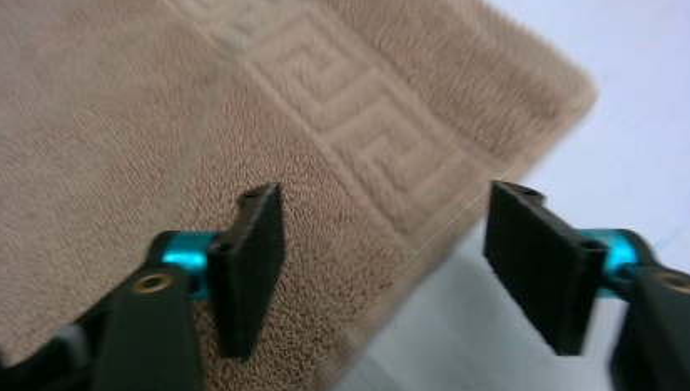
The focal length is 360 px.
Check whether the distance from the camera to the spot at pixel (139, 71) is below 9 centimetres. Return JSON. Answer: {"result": false}
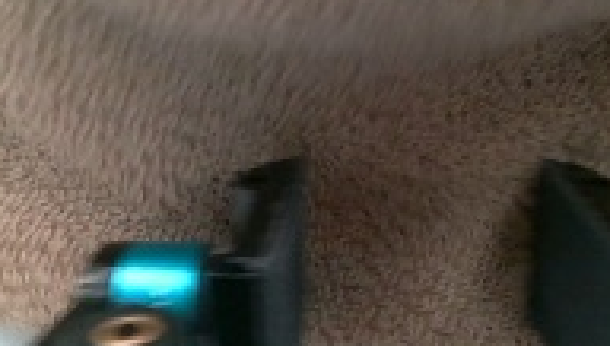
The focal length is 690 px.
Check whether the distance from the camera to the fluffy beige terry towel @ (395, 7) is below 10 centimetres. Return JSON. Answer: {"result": true}
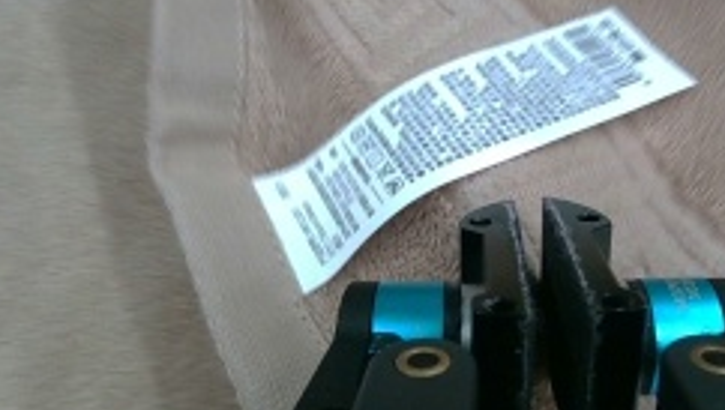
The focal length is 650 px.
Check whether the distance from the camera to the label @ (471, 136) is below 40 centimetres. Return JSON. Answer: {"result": true}
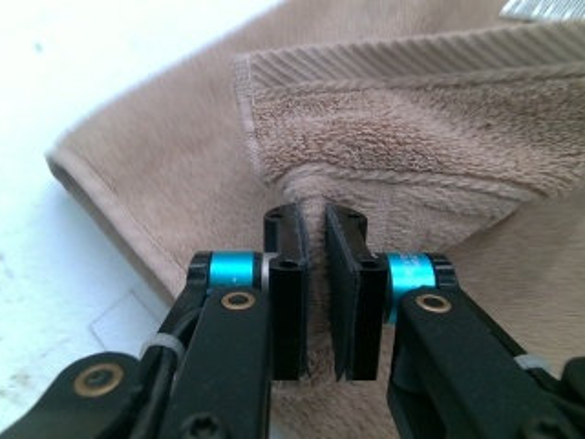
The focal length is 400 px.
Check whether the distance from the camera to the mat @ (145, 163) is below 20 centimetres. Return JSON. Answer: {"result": true}
